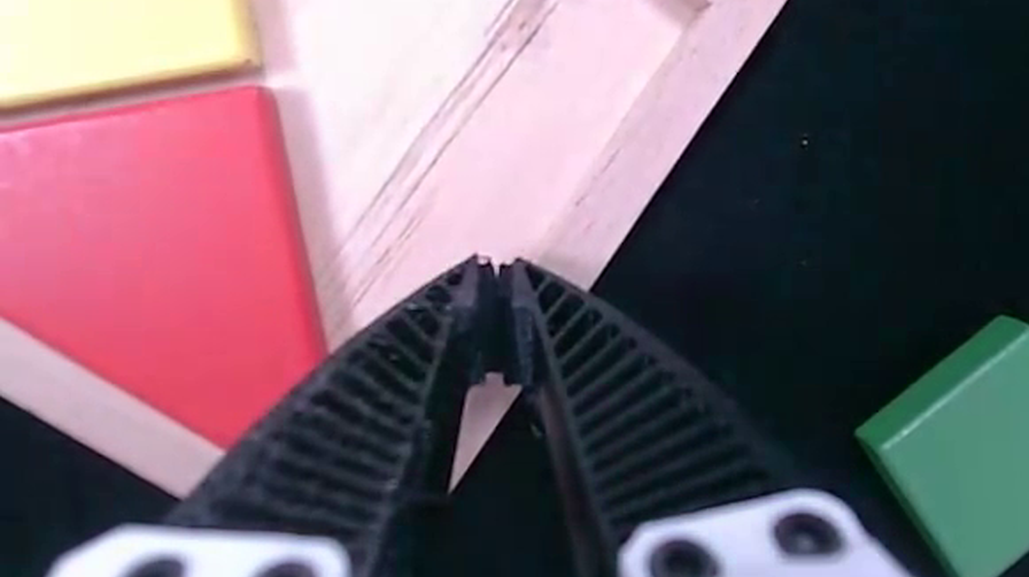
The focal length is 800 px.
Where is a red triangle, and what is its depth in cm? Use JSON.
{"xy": [151, 243], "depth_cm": 12.3}
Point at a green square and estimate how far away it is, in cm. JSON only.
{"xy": [989, 452], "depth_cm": 13.8}
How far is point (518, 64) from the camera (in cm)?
13.4
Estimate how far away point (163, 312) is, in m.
0.124
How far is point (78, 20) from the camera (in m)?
0.118
